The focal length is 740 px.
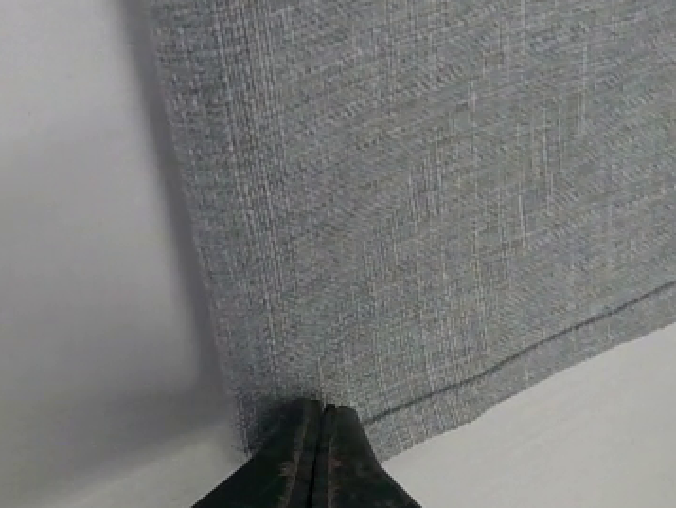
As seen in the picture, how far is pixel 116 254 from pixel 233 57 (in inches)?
1.48

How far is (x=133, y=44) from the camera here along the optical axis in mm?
113

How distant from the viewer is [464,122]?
5.60 inches

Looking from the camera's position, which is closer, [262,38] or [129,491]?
[262,38]

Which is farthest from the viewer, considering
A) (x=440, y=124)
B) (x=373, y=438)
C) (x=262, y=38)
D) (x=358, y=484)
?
(x=373, y=438)

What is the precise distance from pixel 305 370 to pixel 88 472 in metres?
0.046

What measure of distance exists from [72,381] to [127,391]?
0.010m

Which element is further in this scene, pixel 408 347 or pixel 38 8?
pixel 408 347

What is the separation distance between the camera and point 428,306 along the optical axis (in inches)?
6.17

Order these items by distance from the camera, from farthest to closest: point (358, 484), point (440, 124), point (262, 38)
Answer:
point (440, 124) > point (262, 38) > point (358, 484)

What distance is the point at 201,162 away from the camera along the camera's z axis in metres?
0.123

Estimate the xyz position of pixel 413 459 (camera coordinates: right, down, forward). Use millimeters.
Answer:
(19, 50, 177)

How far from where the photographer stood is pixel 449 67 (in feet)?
0.446

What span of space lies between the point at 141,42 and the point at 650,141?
0.112 metres

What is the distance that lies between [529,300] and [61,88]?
109mm

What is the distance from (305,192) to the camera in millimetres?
132

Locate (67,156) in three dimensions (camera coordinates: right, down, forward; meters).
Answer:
(-0.041, -0.015, 0.116)

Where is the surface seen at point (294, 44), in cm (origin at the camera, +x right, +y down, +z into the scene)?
(-0.7, -3.3, 12.1)

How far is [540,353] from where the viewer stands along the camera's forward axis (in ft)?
0.590

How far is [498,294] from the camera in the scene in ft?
0.541

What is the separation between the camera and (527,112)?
148 millimetres

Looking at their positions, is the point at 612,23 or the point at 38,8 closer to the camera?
the point at 38,8
